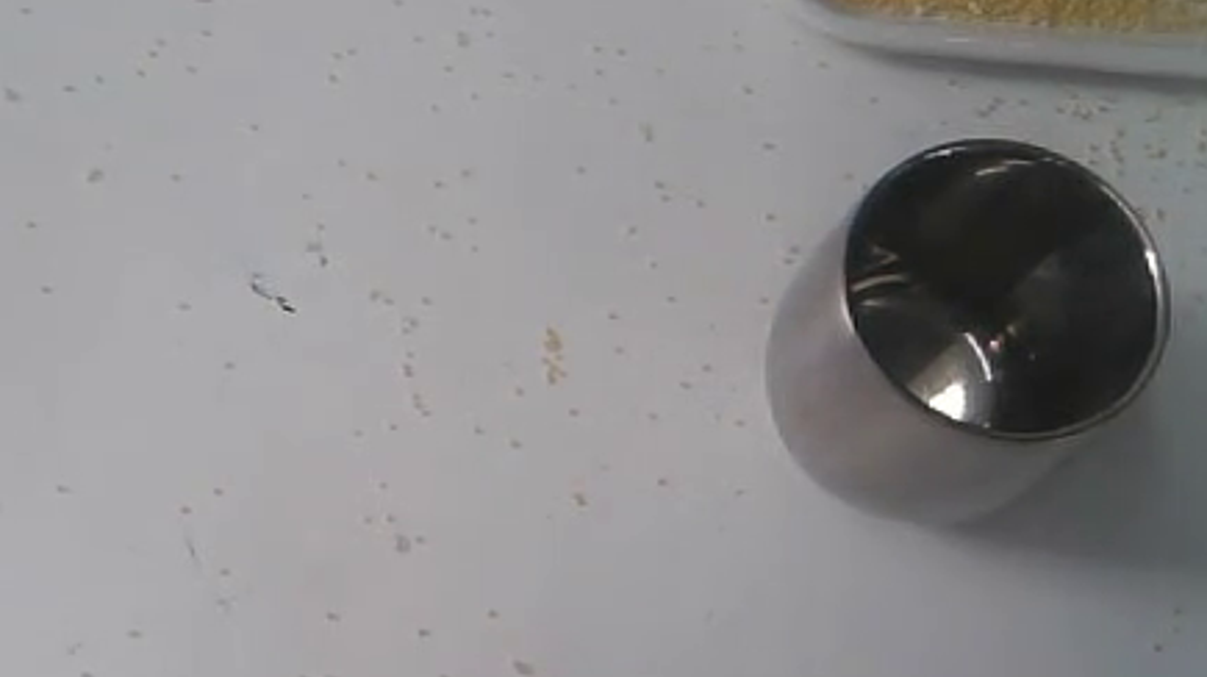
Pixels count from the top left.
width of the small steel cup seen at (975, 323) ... 87 millimetres
